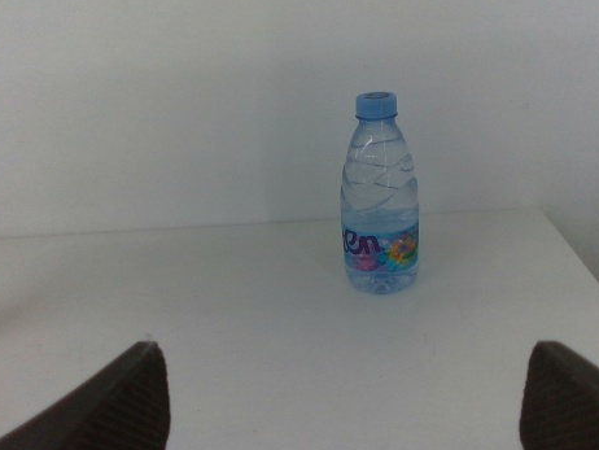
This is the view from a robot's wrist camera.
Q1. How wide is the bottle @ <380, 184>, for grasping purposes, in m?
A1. ~0.061 metres

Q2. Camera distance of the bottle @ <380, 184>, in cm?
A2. ~46.4 centimetres

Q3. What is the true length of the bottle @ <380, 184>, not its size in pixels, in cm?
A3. ~16.6 centimetres

